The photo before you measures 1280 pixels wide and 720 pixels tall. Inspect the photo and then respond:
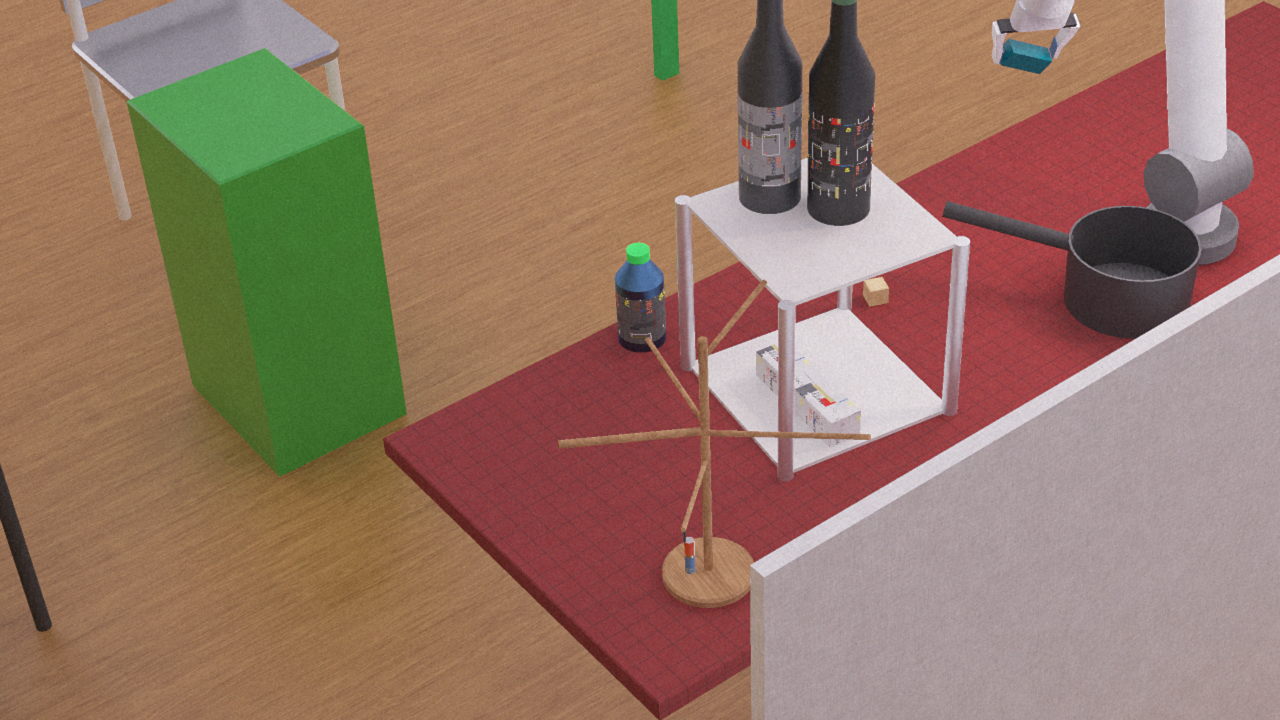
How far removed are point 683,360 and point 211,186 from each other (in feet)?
3.929

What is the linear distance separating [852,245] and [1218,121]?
614 mm

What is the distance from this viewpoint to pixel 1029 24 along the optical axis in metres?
2.840

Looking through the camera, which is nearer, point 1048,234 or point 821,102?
point 821,102

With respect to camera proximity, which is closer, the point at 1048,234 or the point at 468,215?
the point at 1048,234

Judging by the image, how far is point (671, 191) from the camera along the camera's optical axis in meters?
4.545

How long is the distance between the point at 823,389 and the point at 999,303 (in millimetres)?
340

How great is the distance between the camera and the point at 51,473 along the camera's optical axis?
3883 mm

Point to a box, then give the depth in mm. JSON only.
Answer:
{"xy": [812, 396], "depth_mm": 2498}

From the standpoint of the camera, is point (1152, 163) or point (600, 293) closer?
point (1152, 163)

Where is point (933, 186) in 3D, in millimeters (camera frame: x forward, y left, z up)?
(2924, -426, 252)

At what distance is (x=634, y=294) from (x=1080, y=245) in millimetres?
615

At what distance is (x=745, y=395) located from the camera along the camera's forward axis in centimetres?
256.8

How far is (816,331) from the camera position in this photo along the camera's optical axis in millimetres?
2664

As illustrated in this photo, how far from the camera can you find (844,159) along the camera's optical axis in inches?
92.35

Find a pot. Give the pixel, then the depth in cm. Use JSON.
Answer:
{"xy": [1117, 254], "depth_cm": 274.8}

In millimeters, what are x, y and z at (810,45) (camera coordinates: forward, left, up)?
(5021, -425, 783)

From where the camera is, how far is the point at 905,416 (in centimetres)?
252.3

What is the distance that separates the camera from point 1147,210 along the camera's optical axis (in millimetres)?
2697
